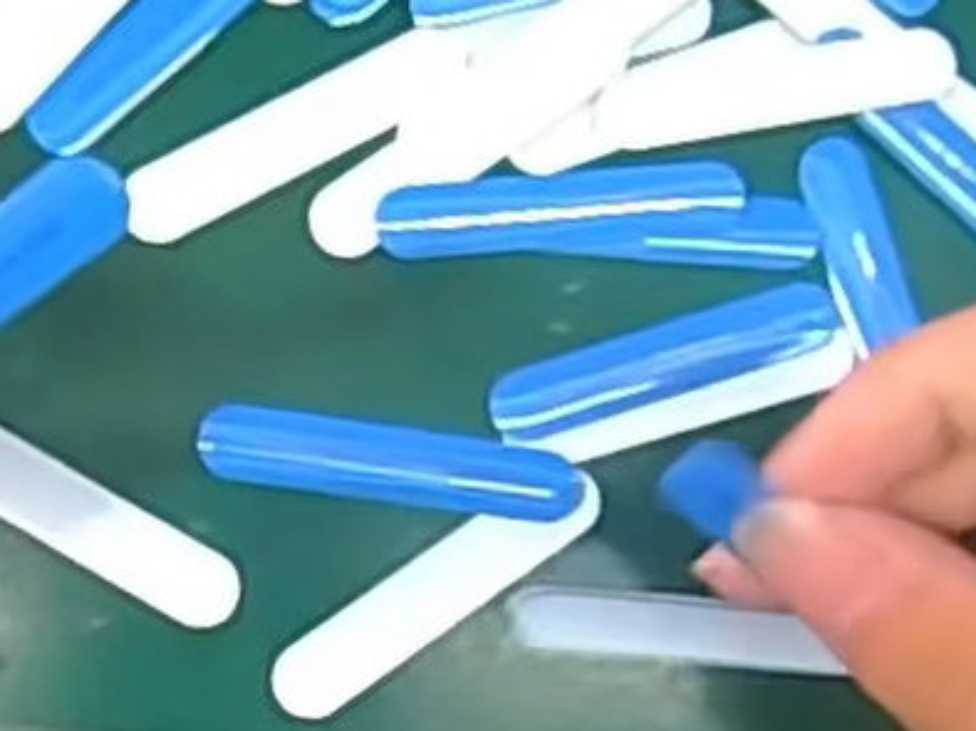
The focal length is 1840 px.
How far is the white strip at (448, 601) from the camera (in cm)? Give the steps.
Opposite edges: (277, 704), (593, 479)
Physical size ≈ 5.1 cm
Size in pixels = sqrt((593 - 277)^2 + (704 - 479)^2) = 388 px
Distance = focal length * physical size / size in pixels = 1840 * 5.1 / 388 = 24.2 cm
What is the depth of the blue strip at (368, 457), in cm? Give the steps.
Opposite edges: (197, 436), (584, 492)
Physical size ≈ 5.2 cm
Size in pixels = sqrt((584 - 197)^2 + (492 - 436)^2) = 391 px
Distance = focal length * physical size / size in pixels = 1840 * 5.2 / 391 = 24.5 cm
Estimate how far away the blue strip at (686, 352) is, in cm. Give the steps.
Opposite edges: (490, 416), (834, 306)
Physical size ≈ 4.9 cm
Size in pixels = sqrt((834 - 490)^2 + (416 - 306)^2) = 361 px
Distance = focal length * physical size / size in pixels = 1840 * 4.9 / 361 = 25.0 cm
